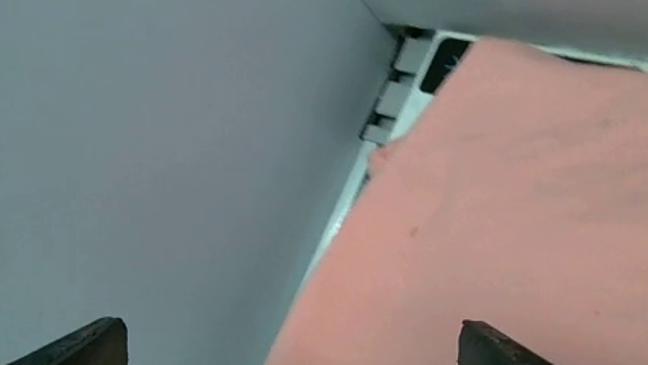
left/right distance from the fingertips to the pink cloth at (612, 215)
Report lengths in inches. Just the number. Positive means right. 4.9
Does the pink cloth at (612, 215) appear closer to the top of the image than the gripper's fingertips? yes
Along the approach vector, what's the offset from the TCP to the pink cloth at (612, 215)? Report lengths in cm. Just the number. 8.3
